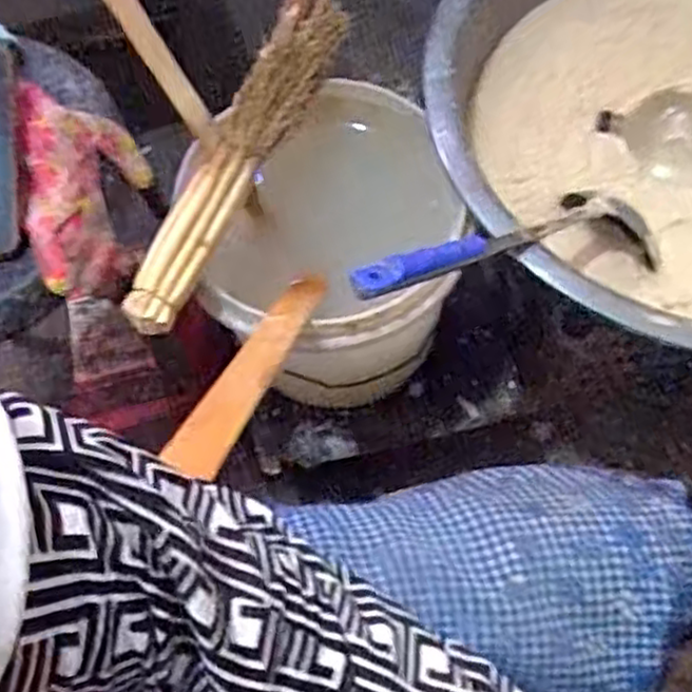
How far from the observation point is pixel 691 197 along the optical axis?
0.725 metres

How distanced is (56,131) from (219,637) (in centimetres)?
45.3

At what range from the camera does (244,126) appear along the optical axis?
2.124 ft

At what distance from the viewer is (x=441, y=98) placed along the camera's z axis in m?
0.677

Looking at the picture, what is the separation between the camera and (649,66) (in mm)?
775

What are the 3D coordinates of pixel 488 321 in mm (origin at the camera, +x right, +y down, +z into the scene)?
(151, -26, 817)

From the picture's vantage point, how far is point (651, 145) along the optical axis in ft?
2.408

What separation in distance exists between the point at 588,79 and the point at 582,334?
0.845ft

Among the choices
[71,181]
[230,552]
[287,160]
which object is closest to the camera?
[230,552]

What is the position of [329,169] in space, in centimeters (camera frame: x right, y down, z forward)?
(-1.5, -16.0, 70.0)

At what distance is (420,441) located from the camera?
83.7 centimetres

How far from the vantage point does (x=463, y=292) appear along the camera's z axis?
803mm

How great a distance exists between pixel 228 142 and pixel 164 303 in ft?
0.512

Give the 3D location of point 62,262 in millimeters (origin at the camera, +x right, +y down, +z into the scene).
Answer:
(-200, -59, 545)

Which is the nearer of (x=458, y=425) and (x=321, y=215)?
(x=321, y=215)

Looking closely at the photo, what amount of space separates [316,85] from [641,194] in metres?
0.319

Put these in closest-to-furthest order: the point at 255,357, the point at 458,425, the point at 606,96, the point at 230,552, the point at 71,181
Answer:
the point at 230,552 → the point at 255,357 → the point at 71,181 → the point at 606,96 → the point at 458,425

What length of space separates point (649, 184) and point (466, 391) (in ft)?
0.911

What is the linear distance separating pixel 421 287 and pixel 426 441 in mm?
274

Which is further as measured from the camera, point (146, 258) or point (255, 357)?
point (146, 258)

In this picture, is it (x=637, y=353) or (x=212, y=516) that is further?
(x=637, y=353)

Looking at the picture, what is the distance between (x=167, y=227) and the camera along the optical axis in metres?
0.595

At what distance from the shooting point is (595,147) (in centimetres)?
74.1
